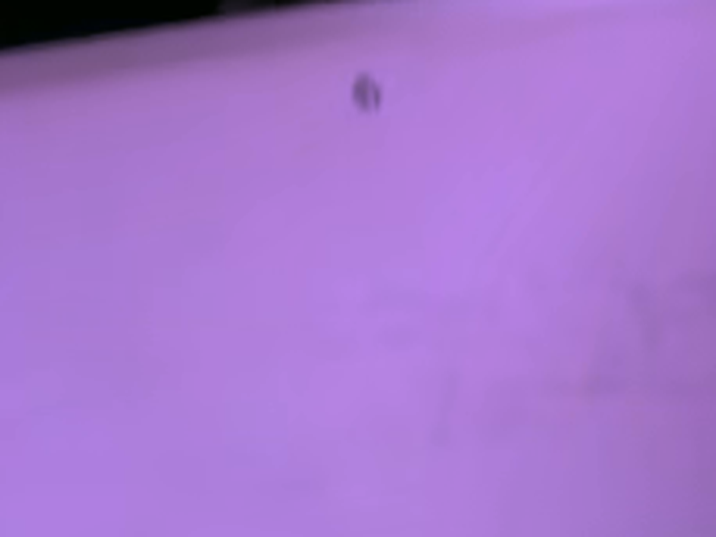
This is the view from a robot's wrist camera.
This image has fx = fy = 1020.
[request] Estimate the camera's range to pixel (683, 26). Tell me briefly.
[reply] About 594 mm from the camera.
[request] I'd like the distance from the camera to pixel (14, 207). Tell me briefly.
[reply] 635 mm from the camera.
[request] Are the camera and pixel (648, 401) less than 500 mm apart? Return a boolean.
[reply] False
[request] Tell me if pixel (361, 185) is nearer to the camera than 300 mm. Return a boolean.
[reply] False
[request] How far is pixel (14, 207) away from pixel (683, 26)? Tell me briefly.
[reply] About 422 mm apart.
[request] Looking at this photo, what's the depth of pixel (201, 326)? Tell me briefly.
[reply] The camera is 638 mm from pixel (201, 326).
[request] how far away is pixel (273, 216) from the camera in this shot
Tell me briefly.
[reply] That's 625 mm.
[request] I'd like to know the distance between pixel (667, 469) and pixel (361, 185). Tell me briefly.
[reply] roughly 263 mm
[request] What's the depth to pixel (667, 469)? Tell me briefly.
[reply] It's roughly 635 mm from the lens.
